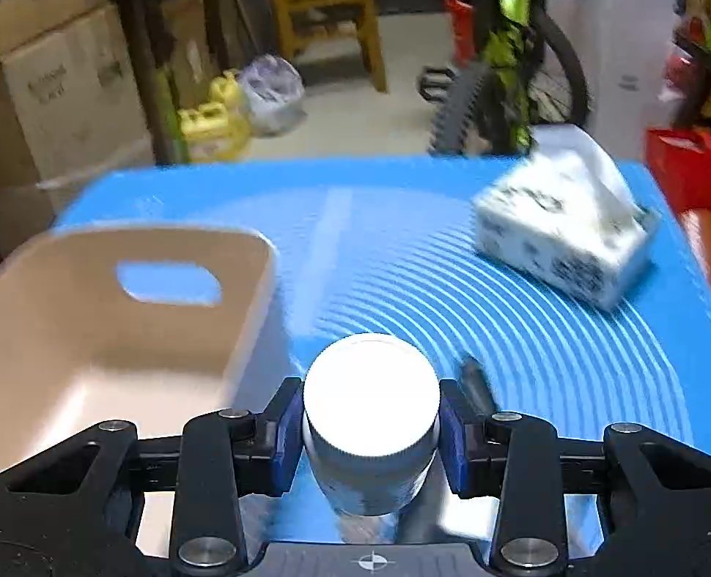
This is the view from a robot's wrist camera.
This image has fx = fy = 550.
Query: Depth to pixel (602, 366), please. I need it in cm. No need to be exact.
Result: 35 cm
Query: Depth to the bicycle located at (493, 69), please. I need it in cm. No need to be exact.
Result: 77 cm
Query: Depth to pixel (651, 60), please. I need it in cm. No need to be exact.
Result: 118 cm
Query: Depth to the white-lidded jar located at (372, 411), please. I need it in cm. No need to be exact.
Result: 12 cm
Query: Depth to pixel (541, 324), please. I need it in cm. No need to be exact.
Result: 39 cm
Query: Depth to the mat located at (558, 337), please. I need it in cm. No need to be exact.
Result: 38 cm
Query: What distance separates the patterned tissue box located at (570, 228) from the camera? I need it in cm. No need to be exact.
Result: 39 cm
